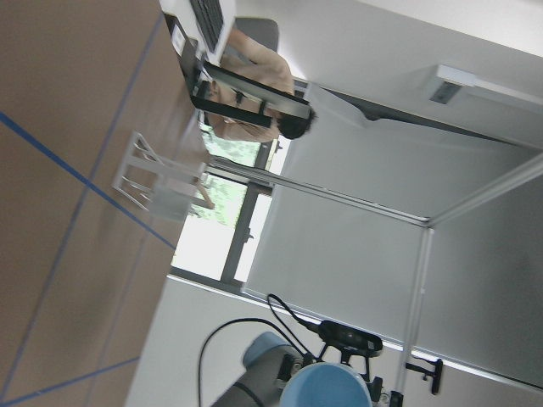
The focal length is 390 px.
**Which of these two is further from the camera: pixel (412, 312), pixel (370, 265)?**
pixel (370, 265)

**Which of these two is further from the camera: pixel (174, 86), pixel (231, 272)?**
pixel (231, 272)

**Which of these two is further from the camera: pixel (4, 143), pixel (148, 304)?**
pixel (148, 304)

